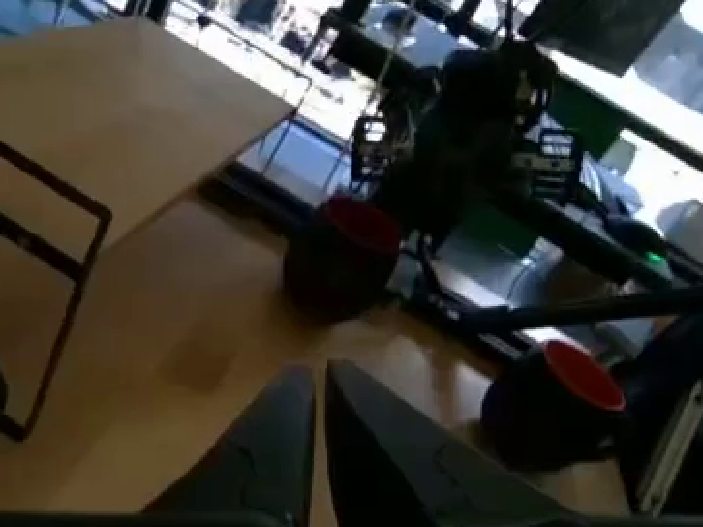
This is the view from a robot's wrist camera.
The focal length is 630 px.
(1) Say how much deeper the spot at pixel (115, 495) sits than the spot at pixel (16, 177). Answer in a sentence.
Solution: The spot at pixel (115, 495) sits 0.056 meters further back.
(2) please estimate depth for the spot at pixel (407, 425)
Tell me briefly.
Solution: Around 0.081 meters.
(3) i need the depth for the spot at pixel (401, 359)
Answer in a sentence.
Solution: I'd estimate 0.671 meters.
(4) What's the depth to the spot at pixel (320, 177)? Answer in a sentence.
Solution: That's 0.883 meters.
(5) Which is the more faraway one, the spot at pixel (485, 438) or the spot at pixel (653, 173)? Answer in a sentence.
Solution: The spot at pixel (653, 173) is deeper.
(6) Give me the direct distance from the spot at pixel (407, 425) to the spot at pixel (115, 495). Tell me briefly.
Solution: Straight line: 0.354 meters.
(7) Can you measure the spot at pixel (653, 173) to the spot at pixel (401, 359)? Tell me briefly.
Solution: Approximately 3.557 meters.
